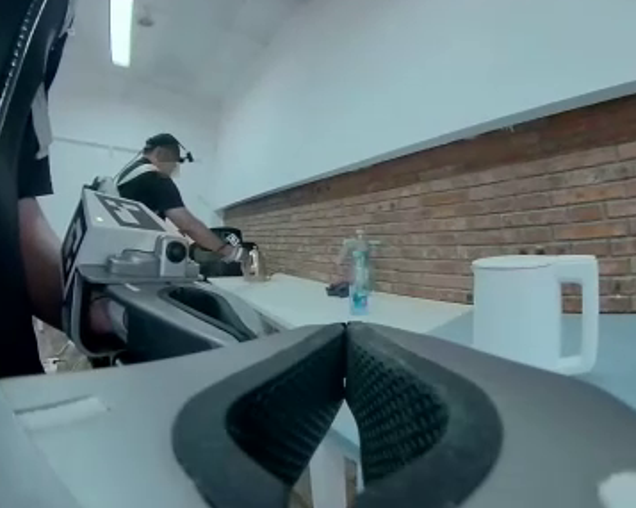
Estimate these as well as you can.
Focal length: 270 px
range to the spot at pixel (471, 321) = 32in.
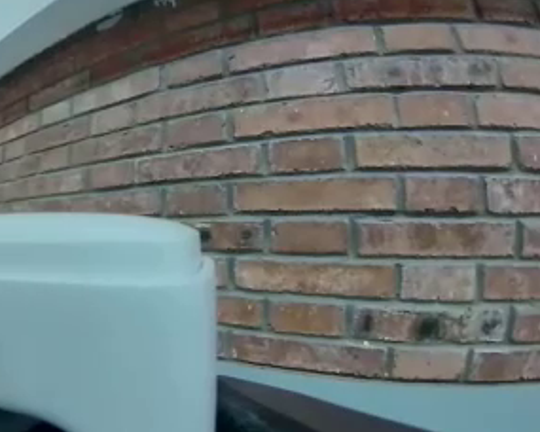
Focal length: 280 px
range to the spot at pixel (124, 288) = 2in.
